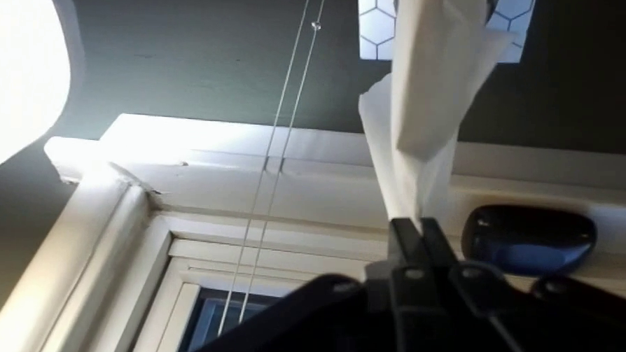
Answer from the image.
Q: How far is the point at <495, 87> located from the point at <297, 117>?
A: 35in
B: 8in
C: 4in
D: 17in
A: B
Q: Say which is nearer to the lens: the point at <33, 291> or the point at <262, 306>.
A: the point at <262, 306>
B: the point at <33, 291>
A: B
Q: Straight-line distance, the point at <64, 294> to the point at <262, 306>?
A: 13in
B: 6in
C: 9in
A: B
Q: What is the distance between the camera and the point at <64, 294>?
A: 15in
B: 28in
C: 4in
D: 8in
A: A
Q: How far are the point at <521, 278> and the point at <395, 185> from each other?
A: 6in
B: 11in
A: B
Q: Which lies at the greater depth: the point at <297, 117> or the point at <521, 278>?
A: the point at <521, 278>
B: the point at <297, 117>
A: B
